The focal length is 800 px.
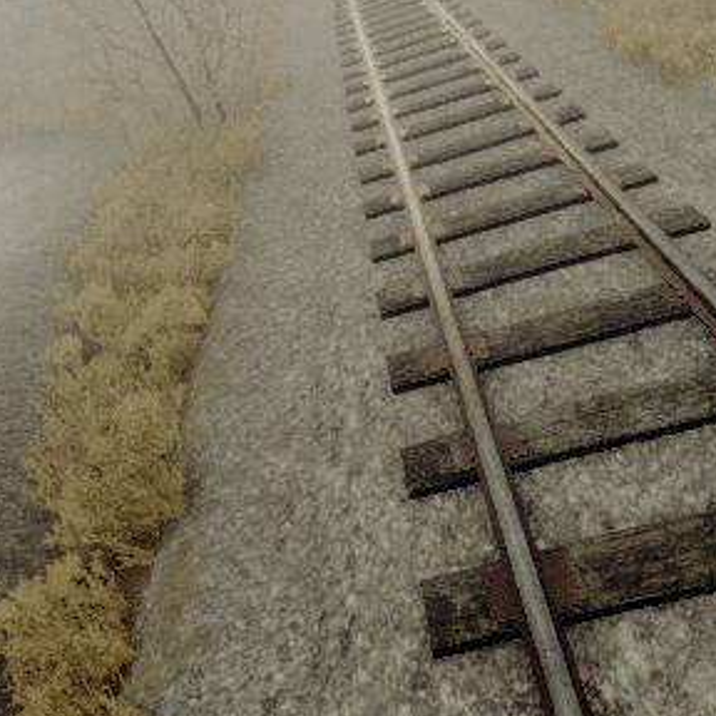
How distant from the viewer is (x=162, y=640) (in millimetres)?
4383

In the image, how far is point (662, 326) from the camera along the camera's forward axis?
5.01 m

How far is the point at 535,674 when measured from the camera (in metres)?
3.28

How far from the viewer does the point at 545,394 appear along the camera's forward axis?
4.79 meters

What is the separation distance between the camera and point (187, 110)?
15.2m

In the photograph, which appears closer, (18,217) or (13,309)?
(13,309)

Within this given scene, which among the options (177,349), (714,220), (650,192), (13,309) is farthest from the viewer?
(13,309)

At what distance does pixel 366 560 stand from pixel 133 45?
85.5 ft

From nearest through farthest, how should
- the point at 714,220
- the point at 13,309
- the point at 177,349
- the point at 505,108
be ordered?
the point at 714,220 < the point at 177,349 < the point at 505,108 < the point at 13,309

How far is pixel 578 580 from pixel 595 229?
3340 mm

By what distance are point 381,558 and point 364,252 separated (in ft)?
11.8

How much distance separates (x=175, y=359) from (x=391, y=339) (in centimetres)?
272

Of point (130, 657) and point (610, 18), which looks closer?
point (130, 657)

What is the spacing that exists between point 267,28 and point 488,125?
46.4ft

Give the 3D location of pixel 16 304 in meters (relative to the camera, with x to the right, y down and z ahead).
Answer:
(-4.64, -0.75, 10.67)

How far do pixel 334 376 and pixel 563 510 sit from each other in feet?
7.20

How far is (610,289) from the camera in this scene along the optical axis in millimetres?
5522

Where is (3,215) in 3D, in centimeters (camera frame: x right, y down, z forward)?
(-677, -276, 1491)

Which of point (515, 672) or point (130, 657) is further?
point (130, 657)

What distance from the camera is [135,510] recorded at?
4.99m

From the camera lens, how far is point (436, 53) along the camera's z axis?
12.5 metres

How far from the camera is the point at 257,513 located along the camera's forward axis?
4892 millimetres

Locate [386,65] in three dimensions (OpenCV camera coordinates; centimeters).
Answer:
(46, -478, 1267)
